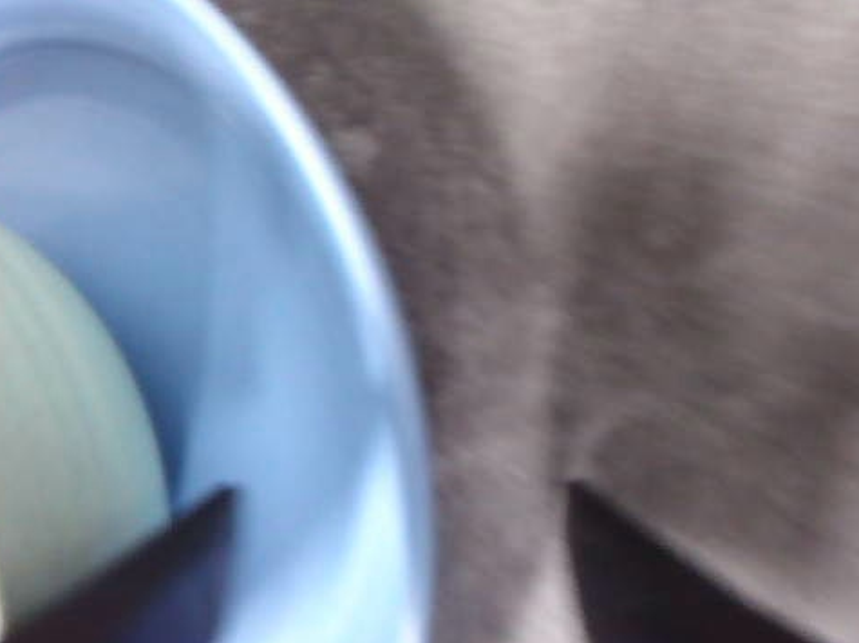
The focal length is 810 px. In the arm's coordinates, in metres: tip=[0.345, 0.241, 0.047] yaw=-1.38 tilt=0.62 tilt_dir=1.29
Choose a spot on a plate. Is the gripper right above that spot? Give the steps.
Plate: pixel (6, 55)
Where the gripper would land: (429, 494)
Error right in the picture ≈ -0.091 m
Error up in the picture ≈ 0.076 m
Picture right, in the arm's axes = (cos(yaw), sin(yaw)) = (cos(-1.38), sin(-1.38)) = (0.190, -0.982)
Picture up, in the arm's axes = (-sin(yaw), cos(yaw)) = (0.982, 0.190)
Move = error right · picture right + error up · picture up = -0.091 · (0.190, -0.982) + 0.076 · (0.982, 0.190) = (0.057, 0.104) m
Goal = tip + move = (0.345, 0.241) + (0.057, 0.104) = (0.402, 0.345) m
Length of the move = √(0.057² + 0.104²) = 0.119 m
Lined up (within 0.02 m)? 0.119 ≥ 0.02, so no
